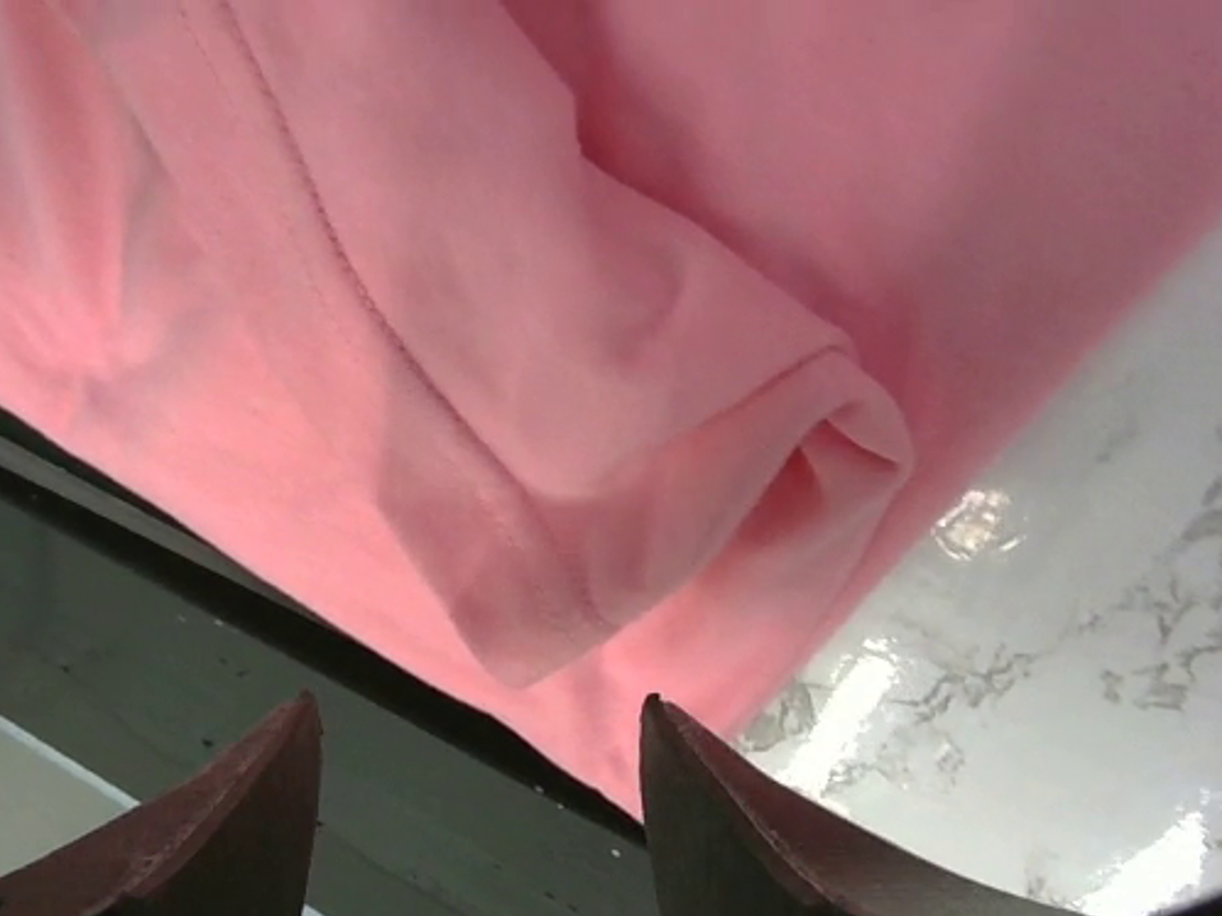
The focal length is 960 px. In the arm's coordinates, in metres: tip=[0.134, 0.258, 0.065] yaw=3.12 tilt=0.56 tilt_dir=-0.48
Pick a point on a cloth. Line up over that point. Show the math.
Cloth: at (569, 334)
Going straight down, the gripper lands at: (537, 646)
Error right in the image ≈ 0.002 m
Error up in the image ≈ 0.054 m
Image right, in the arm's axes = (cos(yaw), sin(yaw)) = (cos(3.12), sin(3.12)) = (-1.000, 0.022)
Image up, in the arm's axes = (-sin(yaw), cos(yaw)) = (-0.022, -1.000)
Move = error right × image right + error up × image up = 0.002 × (-1.000, 0.022) + 0.054 × (-0.022, -1.000) = (-0.003, -0.054) m
Goal = tip + move = (0.134, 0.258) + (-0.003, -0.054) = (0.131, 0.204) m
Length of the move = √((-0.003)² + (-0.054)²) = 0.054 m
Lined up before moving (within 0.02 m)? 0.054 ≥ 0.02, so no
